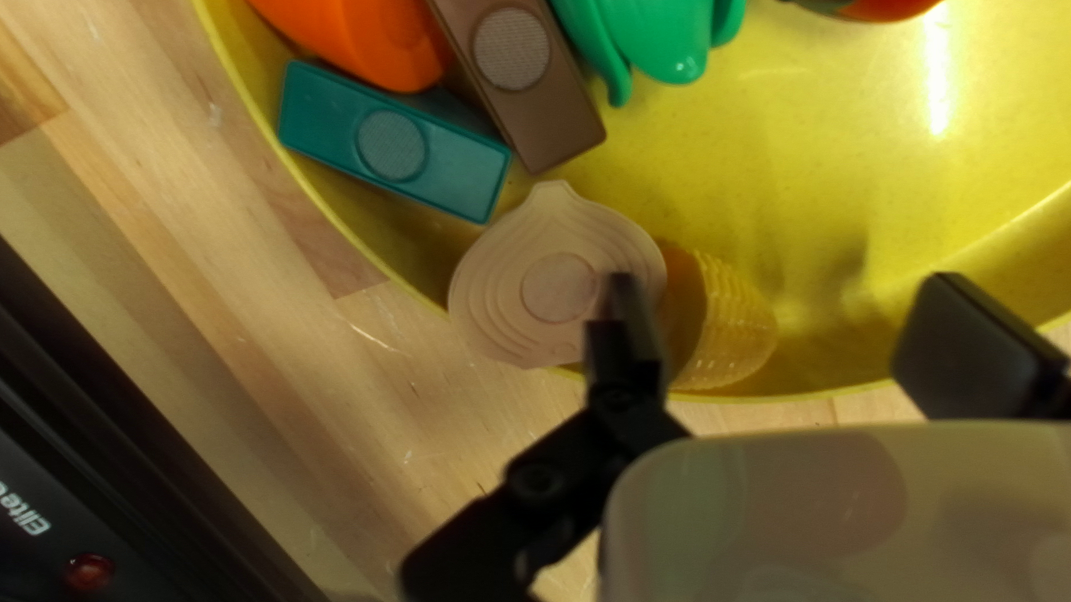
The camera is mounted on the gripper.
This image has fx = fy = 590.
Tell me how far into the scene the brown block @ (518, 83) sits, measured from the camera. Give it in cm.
~12.2 cm.
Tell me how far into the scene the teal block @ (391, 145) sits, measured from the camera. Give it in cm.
~13.1 cm.
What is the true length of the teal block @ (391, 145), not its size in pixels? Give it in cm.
~5.0 cm.
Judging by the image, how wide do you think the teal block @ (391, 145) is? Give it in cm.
~2.1 cm.
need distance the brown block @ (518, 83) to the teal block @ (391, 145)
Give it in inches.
~1.2 in.
